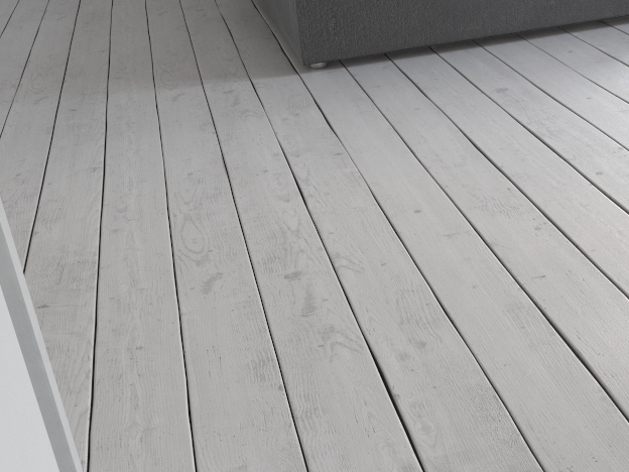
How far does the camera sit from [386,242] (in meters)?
2.05

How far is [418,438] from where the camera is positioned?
1431 millimetres

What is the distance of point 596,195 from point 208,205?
97cm

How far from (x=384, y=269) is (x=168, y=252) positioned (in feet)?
1.73

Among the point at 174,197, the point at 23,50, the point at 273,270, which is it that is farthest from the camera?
the point at 23,50

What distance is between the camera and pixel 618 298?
1.74 metres

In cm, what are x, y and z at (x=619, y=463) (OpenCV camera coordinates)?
(46, 34, 133)

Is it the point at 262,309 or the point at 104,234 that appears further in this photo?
the point at 104,234

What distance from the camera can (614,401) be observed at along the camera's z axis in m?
1.47

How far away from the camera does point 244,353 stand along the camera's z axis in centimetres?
170

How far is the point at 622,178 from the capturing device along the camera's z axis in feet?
7.30

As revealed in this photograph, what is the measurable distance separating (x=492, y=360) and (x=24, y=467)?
0.91 m

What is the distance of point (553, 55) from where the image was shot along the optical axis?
3.18 metres

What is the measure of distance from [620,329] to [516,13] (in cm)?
195

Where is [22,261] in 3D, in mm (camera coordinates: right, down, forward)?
(-697, 62, 2149)

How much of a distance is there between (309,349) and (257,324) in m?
0.15

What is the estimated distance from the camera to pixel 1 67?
12.5 feet

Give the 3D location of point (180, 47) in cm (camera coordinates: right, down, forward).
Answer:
(-56, -78, 378)

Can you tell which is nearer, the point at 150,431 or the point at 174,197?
the point at 150,431

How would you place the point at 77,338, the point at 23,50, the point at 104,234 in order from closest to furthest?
the point at 77,338, the point at 104,234, the point at 23,50

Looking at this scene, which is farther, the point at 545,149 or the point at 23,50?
the point at 23,50

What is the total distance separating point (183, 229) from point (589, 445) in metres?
1.18

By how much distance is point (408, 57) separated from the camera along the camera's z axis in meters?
3.33
